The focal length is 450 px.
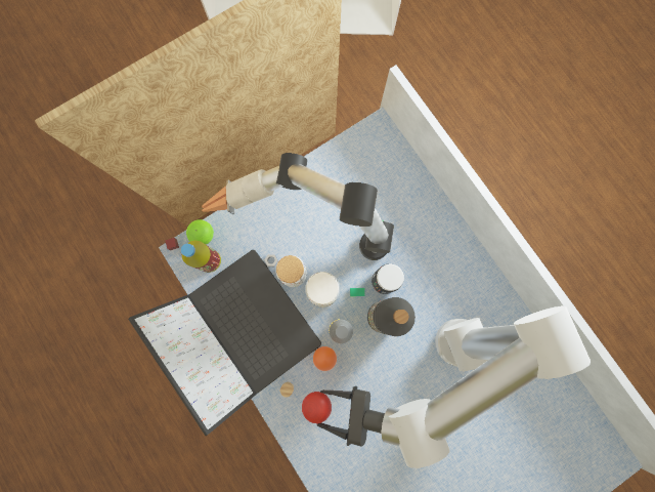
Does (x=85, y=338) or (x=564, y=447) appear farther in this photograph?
(x=85, y=338)

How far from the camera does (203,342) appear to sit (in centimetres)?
117.1

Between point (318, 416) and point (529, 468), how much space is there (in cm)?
60.8

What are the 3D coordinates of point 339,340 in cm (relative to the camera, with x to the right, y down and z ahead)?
(2.8, 22.9, 109.1)

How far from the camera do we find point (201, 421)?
1.029m

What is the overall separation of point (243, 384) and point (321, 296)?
317 mm

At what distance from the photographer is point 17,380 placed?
1.914 metres

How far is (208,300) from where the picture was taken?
1.236 metres

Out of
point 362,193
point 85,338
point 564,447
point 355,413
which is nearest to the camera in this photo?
point 362,193

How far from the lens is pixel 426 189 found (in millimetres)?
1301

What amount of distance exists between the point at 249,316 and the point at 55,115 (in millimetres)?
655

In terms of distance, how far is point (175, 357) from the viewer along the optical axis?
1.084m

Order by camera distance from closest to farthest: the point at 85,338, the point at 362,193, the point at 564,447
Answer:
the point at 362,193 → the point at 564,447 → the point at 85,338

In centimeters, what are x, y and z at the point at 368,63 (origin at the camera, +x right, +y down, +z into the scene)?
(19.7, -87.6, 215.2)

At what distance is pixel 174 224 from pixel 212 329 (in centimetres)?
94.0

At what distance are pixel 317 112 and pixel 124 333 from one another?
1244mm

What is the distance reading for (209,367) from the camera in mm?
1137

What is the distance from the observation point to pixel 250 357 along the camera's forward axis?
1.213 metres

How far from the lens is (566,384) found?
1216 millimetres

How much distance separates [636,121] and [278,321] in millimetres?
1984

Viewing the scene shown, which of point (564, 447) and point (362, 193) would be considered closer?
point (362, 193)

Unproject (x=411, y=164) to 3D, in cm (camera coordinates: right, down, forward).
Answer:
(24.6, -23.9, 131.3)
